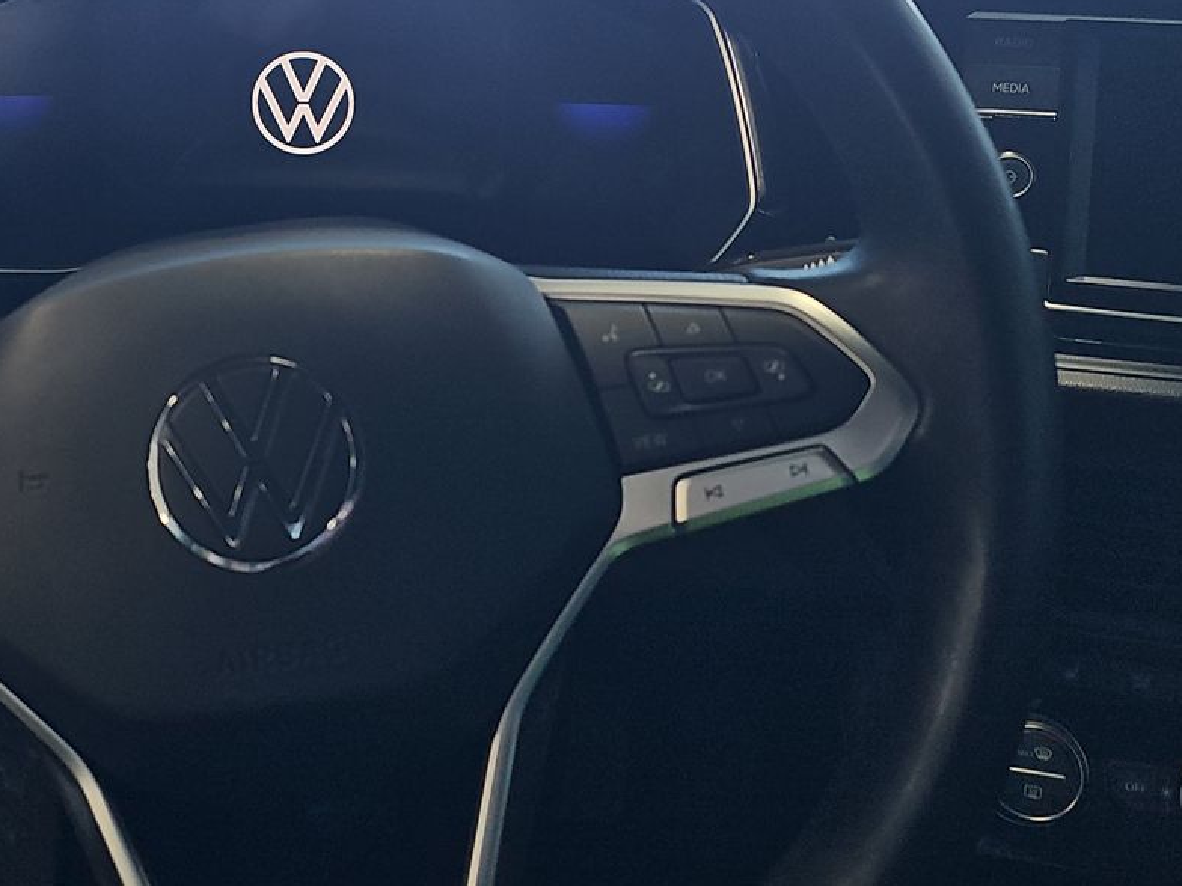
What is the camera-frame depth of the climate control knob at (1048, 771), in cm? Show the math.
Opposite edges: (1058, 723), (1025, 824)
True span across the view ≈ 4.2 cm
Span in the image = √((1058 − 1025)² + (824 − 723)²) = 106 px
Focal length ≈ 1600 px
Distance = focal length × true span / span in the image = 1600 × 4.2 / 106 = 63.4 cm
